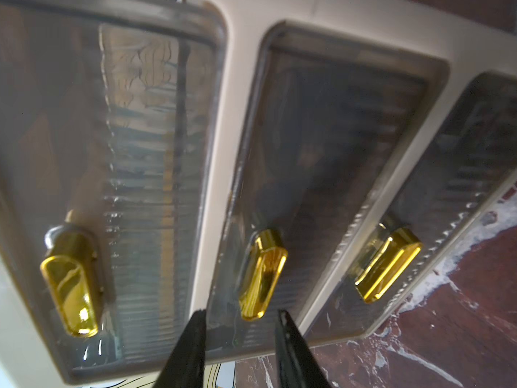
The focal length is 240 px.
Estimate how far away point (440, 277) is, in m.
0.163
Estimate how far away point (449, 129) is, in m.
0.093
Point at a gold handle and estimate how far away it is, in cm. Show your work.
Location: (267, 256)
Edges: (247, 270), (276, 281)
Size in the image = √((276 - 247)² + (281 - 270)²) = 31 px
Real size ≈ 1.4 cm
Distance = focal length × real size / size in the image = 240 × 1.4 / 31 = 10.8 cm
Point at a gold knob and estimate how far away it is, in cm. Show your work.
Location: (392, 254)
Edges: (367, 248), (399, 276)
Size in the image = √((399 - 367)² + (276 - 248)²) = 43 px
Real size ≈ 2.3 cm
Distance = focal length × real size / size in the image = 240 × 2.3 / 43 = 12.8 cm
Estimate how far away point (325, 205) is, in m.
0.103
